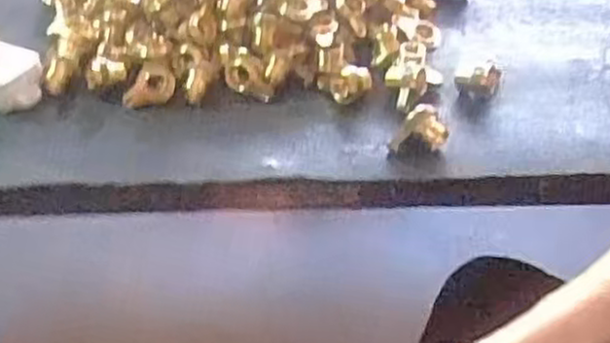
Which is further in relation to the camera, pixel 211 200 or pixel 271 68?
pixel 271 68

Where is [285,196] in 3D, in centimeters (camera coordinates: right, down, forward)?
(-1.5, 1.9, 56.2)

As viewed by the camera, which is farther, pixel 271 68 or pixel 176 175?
pixel 271 68

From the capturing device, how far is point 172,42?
65.2 centimetres

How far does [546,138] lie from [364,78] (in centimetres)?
14.9

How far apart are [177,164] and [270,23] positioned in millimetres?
155

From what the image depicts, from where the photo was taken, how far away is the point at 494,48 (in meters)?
0.694

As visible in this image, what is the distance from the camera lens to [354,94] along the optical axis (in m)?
0.615

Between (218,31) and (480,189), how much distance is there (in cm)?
26.0

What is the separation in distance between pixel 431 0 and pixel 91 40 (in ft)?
1.071

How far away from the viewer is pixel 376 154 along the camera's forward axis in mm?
564

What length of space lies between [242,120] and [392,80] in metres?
0.129

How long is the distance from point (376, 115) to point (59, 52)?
27.7 cm

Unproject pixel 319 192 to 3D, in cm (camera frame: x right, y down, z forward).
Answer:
(1.1, 1.5, 56.0)

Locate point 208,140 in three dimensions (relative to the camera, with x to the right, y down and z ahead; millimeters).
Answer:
(-76, -25, 582)

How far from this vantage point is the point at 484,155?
565 millimetres

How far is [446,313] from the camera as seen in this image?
2.381ft

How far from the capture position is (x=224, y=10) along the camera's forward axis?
0.641m

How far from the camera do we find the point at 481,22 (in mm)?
723

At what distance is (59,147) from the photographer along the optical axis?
0.573 metres
